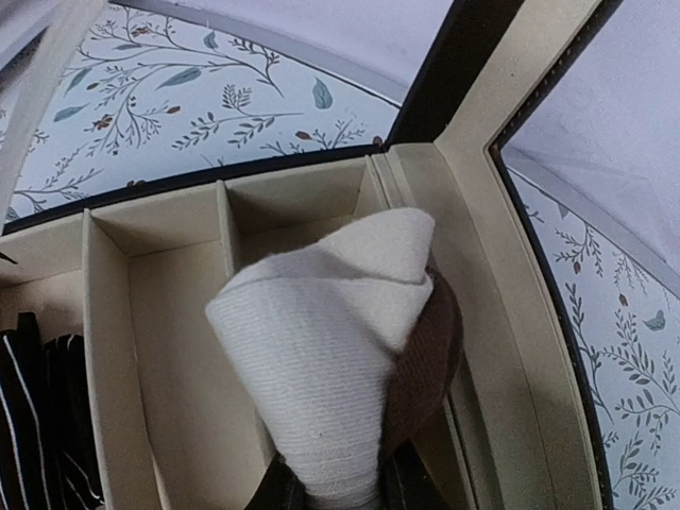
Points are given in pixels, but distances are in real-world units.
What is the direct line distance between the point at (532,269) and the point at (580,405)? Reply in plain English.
~0.046 m

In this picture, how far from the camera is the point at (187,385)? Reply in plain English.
0.139 m from the camera.

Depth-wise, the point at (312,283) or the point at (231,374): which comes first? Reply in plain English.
The point at (312,283) is closest.

